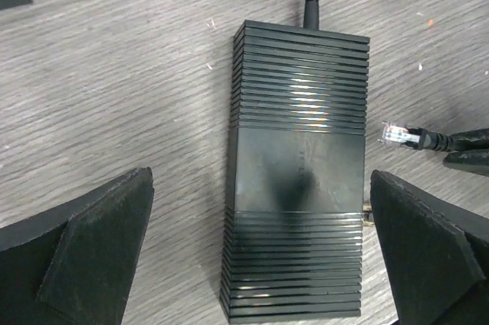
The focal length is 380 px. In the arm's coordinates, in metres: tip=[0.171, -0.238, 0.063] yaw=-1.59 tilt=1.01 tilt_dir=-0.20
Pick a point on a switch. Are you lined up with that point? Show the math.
Switch: pixel (297, 176)
Spot straight below the gripper: (247, 179)
Error right in the picture ≈ 0.024 m
Error up in the picture ≈ 0.000 m
Picture right, in the arm's axes = (cos(yaw), sin(yaw)) = (cos(-1.59), sin(-1.59)) = (-0.019, -1.000)
Picture up, in the arm's axes = (-sin(yaw), cos(yaw)) = (1.000, -0.019)
Move = error right × picture right + error up × picture up = 0.024 × (-0.019, -1.000) + 0.000 × (1.000, -0.019) = (0.000, -0.024) m
Target = tip + move = (0.171, -0.238) + (0.000, -0.024) = (0.171, -0.262) m
Length of the move = √(0.000² + (-0.024)²) = 0.024 m
Lined up (within 0.02 m)? 0.024 ≥ 0.02, so no
